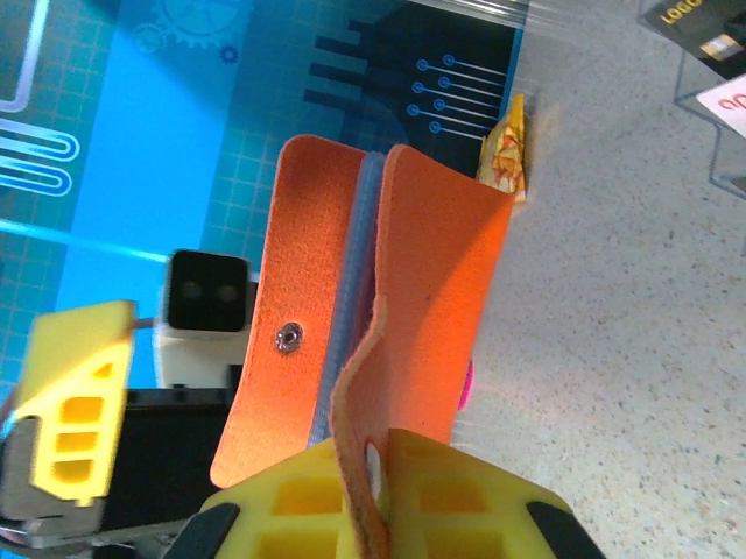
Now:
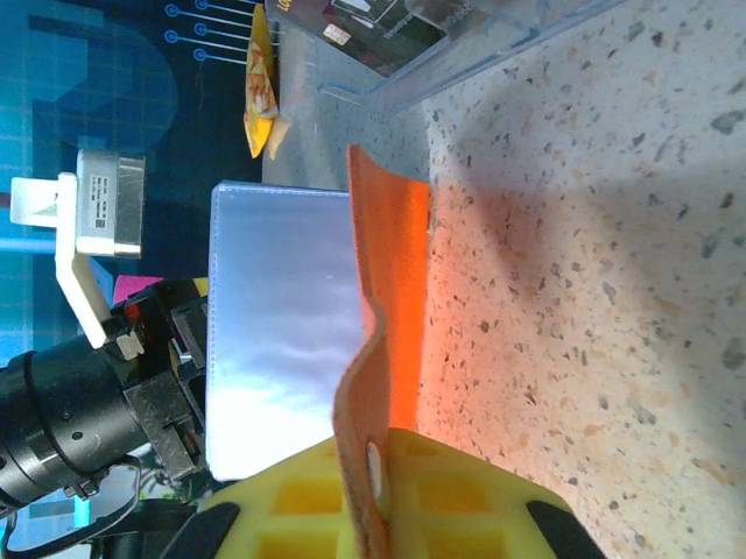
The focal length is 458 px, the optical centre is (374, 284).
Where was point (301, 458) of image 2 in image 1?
on the gripper
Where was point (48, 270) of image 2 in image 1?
hidden
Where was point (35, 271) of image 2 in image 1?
hidden
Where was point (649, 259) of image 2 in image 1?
out of view
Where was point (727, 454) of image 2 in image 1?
out of view
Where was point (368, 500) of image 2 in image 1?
on the gripper
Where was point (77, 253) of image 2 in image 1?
moved
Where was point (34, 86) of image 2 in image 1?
hidden
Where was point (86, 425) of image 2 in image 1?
hidden
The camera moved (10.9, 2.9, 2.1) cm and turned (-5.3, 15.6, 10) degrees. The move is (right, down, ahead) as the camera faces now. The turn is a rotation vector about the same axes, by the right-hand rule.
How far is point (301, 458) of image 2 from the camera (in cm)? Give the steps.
Same point in image 1: it moves with the camera, so can't triangulate
Depth by eye ≈ 7.7 cm
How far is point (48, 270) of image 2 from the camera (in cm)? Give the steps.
Same point in image 1: hidden, so can't triangulate
Depth by eye ≈ 62.1 cm
